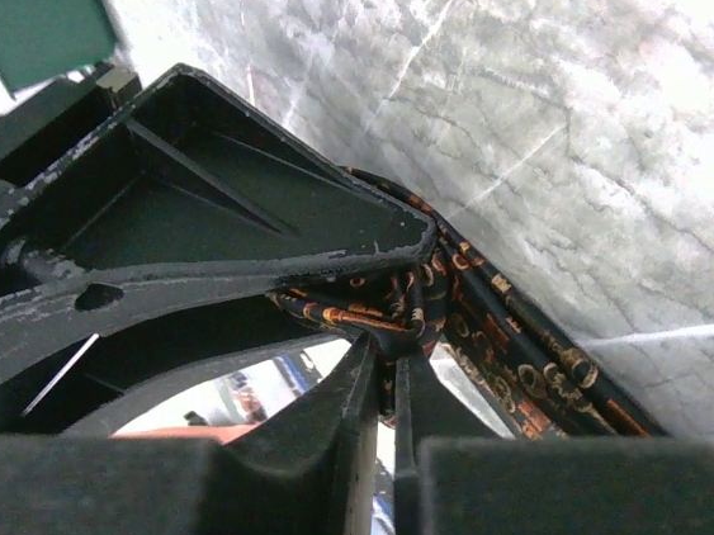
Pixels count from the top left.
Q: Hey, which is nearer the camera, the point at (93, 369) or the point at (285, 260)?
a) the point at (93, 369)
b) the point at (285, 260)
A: b
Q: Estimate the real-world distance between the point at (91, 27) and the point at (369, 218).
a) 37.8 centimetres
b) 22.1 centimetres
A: a
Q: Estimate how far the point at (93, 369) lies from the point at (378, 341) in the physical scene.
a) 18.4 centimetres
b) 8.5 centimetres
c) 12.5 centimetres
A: b
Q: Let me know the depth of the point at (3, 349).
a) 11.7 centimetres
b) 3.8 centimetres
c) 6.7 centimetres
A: a
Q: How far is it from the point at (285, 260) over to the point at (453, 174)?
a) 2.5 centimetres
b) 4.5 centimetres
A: b
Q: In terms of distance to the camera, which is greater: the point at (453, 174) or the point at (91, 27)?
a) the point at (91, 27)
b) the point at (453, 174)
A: a
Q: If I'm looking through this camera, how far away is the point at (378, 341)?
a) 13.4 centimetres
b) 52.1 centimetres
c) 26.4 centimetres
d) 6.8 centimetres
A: a
